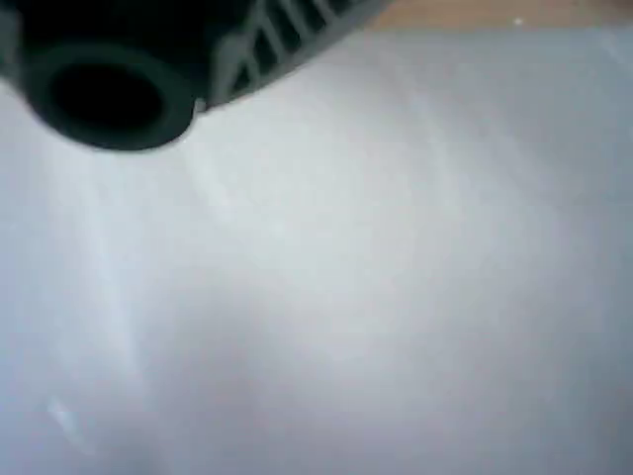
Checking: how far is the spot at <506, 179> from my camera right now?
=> 6.6 inches
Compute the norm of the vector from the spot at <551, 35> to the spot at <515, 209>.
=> 2.5 inches
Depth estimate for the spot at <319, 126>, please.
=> 6.4 inches
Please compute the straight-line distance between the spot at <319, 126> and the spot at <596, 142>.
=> 3.8 inches
